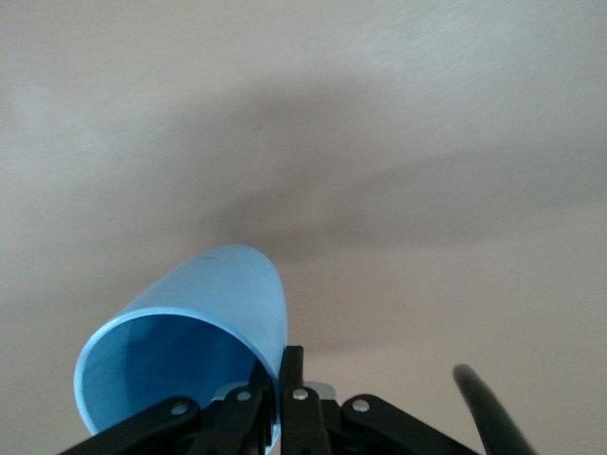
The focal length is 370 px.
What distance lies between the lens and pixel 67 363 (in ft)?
1.425

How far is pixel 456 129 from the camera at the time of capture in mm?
280

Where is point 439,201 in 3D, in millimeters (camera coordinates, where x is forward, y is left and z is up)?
(301, -110, 23)

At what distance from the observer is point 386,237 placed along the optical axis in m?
0.320

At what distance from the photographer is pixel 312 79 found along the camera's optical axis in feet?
0.921

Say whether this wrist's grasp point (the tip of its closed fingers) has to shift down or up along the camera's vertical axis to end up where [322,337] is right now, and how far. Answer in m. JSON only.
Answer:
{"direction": "down", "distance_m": 0.050}

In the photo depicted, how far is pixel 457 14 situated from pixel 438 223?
155mm

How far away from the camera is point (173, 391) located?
0.186 meters

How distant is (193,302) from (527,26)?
27.9 cm

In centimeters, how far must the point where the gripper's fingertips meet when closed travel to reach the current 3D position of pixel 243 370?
5.6

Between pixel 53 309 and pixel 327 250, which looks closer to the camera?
pixel 327 250

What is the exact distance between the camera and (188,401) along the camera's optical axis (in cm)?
11.3

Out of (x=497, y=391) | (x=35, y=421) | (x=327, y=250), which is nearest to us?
(x=327, y=250)

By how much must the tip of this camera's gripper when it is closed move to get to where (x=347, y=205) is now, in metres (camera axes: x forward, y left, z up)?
(0.150, -0.046, 0.080)

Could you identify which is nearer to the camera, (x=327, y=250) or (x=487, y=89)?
(x=487, y=89)

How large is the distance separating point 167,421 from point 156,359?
0.093 m

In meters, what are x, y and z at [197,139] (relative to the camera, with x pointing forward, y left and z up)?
(0.311, 0.092, 0.076)

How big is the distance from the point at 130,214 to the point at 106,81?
0.118 meters

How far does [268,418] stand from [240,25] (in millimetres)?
266

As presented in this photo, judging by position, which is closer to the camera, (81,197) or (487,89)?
(487,89)

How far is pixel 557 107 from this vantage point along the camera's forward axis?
264 millimetres

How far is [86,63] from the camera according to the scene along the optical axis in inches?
11.79

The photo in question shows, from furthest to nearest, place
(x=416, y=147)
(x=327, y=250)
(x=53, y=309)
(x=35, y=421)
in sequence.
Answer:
(x=35, y=421), (x=53, y=309), (x=327, y=250), (x=416, y=147)

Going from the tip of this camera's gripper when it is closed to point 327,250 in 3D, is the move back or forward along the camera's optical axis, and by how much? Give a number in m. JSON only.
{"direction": "forward", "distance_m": 0.168}

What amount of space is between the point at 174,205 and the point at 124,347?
190 mm

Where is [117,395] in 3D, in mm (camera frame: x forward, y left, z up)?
(158, 82, -73)

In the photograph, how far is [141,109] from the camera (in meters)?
0.308
